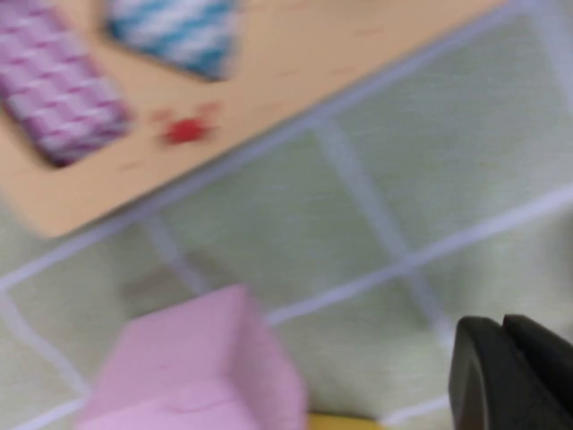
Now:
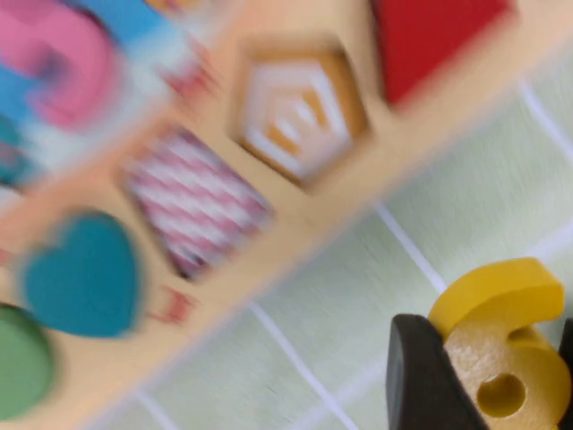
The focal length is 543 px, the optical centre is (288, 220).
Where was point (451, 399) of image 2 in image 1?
on the gripper
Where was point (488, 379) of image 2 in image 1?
out of view
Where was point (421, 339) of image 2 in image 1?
on the gripper
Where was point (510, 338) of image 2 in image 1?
out of view
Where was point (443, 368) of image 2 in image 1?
on the gripper
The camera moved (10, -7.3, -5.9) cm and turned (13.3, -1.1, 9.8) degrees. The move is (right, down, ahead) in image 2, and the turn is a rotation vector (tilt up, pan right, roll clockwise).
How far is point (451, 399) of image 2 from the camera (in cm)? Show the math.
In image 1: it moves with the camera, so can't triangulate
Estimated depth ≈ 8.0 cm
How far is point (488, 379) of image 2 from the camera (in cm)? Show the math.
In image 1: out of view, so can't triangulate
Estimated depth ≈ 11.4 cm
